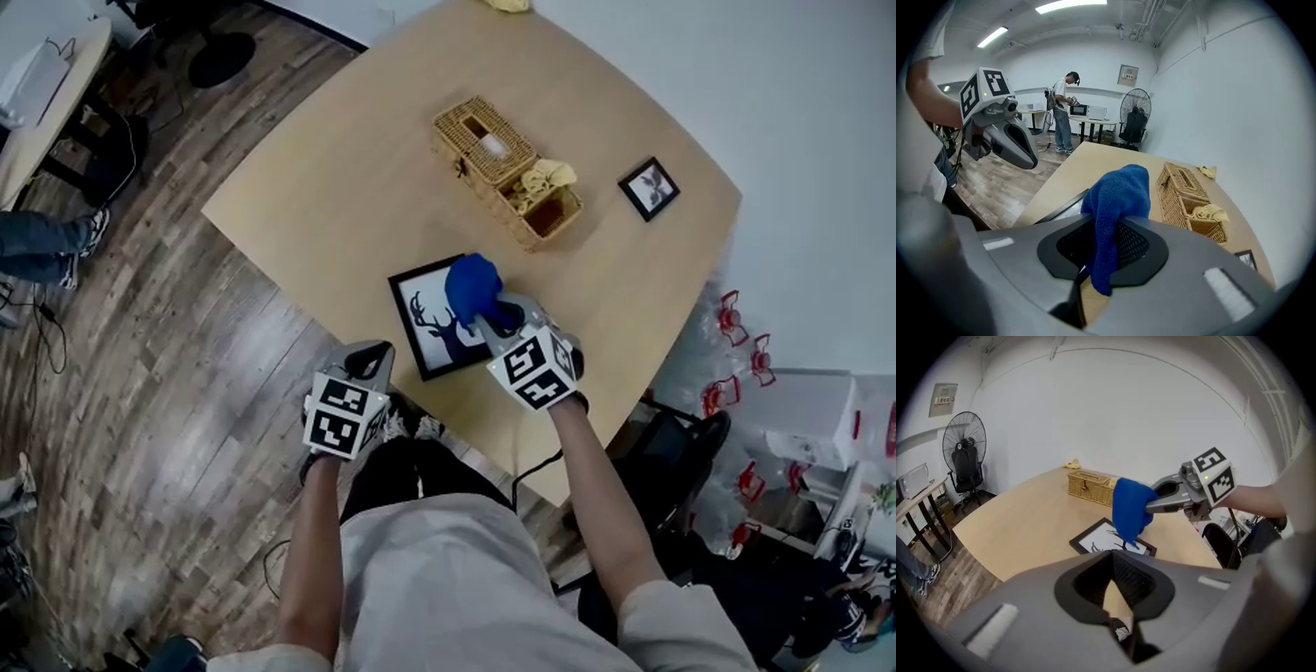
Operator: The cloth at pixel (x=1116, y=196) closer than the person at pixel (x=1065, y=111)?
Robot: Yes.
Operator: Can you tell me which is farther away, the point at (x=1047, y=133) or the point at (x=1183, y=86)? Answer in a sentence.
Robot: Comparing the point at (x=1047, y=133) with the point at (x=1183, y=86), the object at greater depth is the point at (x=1047, y=133).
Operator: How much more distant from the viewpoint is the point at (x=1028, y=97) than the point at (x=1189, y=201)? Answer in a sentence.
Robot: The depth of the point at (x=1028, y=97) exceeds that of the point at (x=1189, y=201) by 202.5 centimetres.
